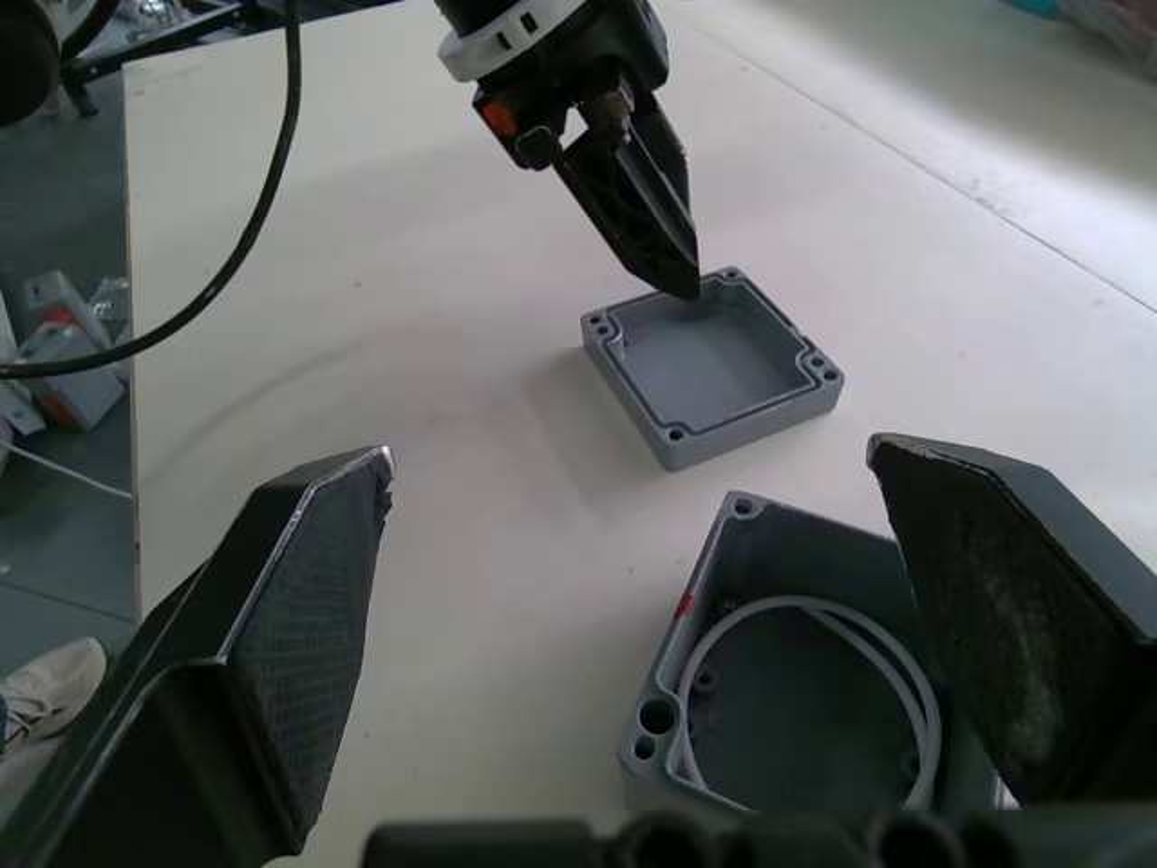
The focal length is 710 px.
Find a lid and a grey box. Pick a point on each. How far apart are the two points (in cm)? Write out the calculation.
Lid: at (1038, 604), depth ≈ 6.6 cm
Grey box: at (716, 371), depth ≈ 27.1 cm
Offset across the image ≈ 4.0 cm
Depth offset = 27.1 - 6.6 = 20.5 cm
Total distance = √(offset across the image² + depth offset²) = √(4.0² + 20.5²) = 20.9 cm
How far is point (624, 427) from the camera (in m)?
0.259
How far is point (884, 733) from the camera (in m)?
0.181
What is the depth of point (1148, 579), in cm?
6.1
